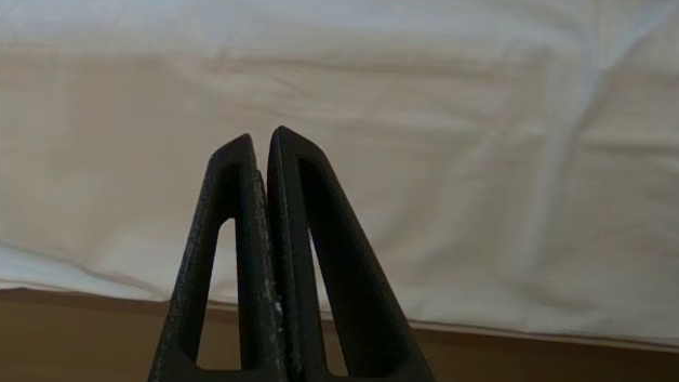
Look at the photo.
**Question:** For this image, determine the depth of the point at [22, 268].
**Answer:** 568 millimetres

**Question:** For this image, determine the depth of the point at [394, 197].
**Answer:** 534 millimetres

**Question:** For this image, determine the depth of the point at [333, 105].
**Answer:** 500 millimetres

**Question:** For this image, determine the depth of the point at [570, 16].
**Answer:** 484 millimetres

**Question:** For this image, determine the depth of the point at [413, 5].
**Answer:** 488 millimetres

